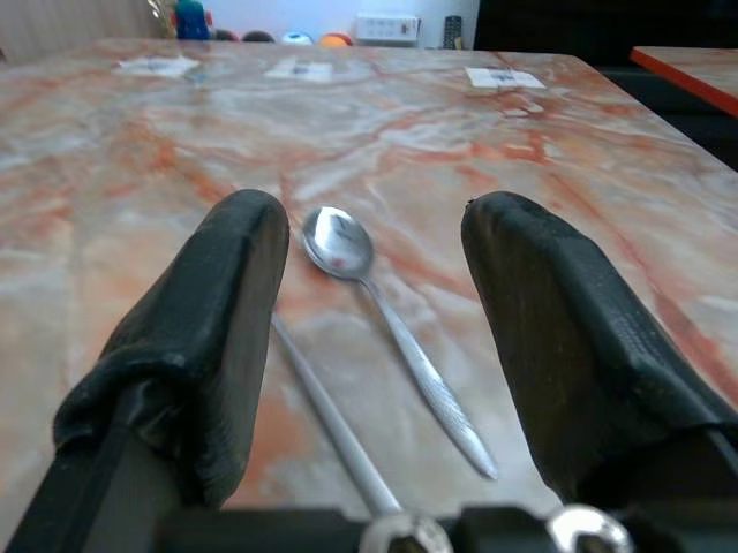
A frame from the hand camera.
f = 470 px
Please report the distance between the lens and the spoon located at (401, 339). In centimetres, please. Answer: approx. 22.3 cm
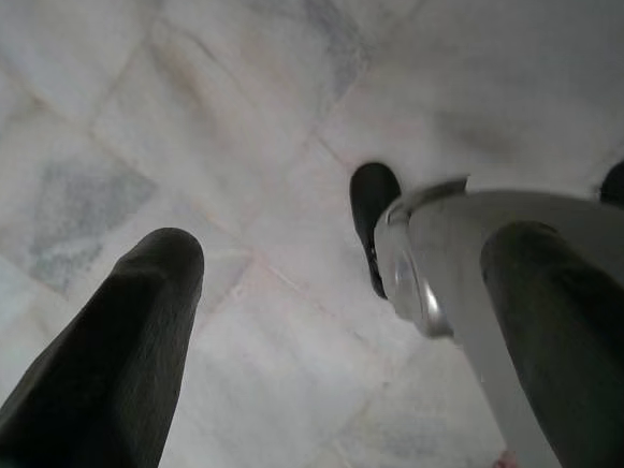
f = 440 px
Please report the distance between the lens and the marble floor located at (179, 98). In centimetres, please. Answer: approx. 59.2 cm
